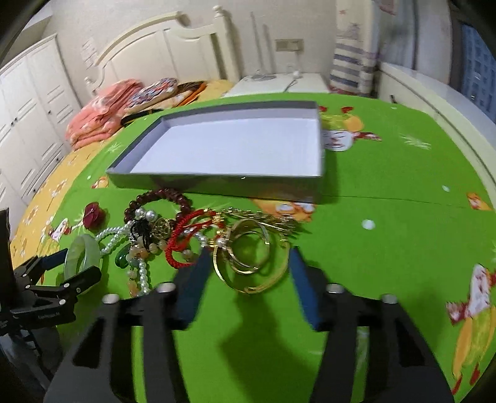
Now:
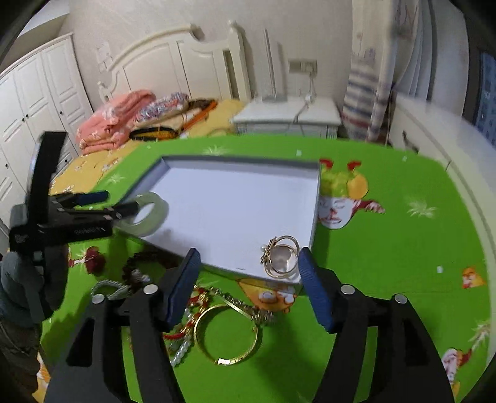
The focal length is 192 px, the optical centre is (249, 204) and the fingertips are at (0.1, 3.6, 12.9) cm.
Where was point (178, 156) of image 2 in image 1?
[178, 113]
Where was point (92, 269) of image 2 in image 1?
[91, 223]
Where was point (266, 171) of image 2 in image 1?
[266, 115]
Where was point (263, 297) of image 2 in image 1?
[281, 209]
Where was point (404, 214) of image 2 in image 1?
[401, 144]
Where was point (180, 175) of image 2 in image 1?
[181, 130]
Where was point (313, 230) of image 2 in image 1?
[319, 150]
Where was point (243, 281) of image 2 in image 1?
[257, 197]
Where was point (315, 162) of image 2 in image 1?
[312, 101]
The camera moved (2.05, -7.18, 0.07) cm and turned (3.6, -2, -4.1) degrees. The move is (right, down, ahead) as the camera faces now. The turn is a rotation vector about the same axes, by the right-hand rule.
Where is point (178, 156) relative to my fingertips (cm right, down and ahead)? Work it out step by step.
Match in image 1: (178, 113)
Lens distortion: too large to triangulate
Estimated depth ≈ 32.5 cm
Right of the camera ≈ -12.9 cm
Down from the camera ≈ -8.9 cm
Offset = (right, down, depth) − fingertips = (-12.9, -8.9, 32.5) − (0.1, 3.6, 12.9) = (-13.0, -12.5, 19.6) cm
Would the fingertips close on that exact spot? no
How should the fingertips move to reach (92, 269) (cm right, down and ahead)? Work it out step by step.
Match in image 1: (91, 223)
Lens distortion: too large to triangulate
Estimated depth ≈ 19.5 cm
Right of the camera ≈ -22.6 cm
Down from the camera ≈ 9.3 cm
Offset = (right, down, depth) − fingertips = (-22.6, 9.3, 19.5) − (0.1, 3.6, 12.9) = (-22.7, 5.7, 6.6) cm
Would the fingertips close on that exact spot? no
